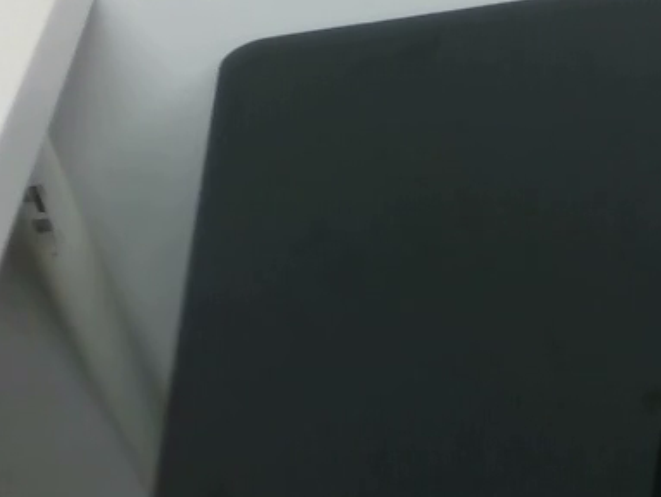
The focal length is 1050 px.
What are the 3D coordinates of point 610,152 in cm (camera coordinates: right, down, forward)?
(13.3, -4.6, 49.9)

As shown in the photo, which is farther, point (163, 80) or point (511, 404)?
point (163, 80)

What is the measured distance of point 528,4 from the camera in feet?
1.957

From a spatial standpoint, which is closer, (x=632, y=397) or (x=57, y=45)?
(x=632, y=397)

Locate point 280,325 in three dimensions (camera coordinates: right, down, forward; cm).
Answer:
(-2.1, 3.3, 44.8)

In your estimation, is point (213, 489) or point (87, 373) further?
point (87, 373)

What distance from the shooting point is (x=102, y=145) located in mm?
660

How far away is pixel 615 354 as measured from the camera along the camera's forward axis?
1.372 ft

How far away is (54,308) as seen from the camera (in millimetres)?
704

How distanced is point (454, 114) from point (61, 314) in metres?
0.315

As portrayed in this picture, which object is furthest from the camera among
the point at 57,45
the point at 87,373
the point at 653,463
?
the point at 87,373

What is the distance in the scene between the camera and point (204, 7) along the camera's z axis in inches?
23.53

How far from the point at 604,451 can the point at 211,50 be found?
0.345 meters

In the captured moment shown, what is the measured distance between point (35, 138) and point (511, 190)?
0.231 metres

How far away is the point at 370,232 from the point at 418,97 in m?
0.103

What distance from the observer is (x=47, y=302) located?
70.2 cm

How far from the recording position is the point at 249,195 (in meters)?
0.514

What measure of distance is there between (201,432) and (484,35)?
291 mm

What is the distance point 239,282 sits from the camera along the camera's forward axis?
0.471 meters

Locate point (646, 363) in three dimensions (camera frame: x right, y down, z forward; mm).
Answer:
(124, 45, 414)

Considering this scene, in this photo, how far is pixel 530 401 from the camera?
15.91 inches

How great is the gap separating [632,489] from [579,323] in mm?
83

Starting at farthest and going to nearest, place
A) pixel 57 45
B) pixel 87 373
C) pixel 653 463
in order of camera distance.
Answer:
pixel 87 373 → pixel 57 45 → pixel 653 463
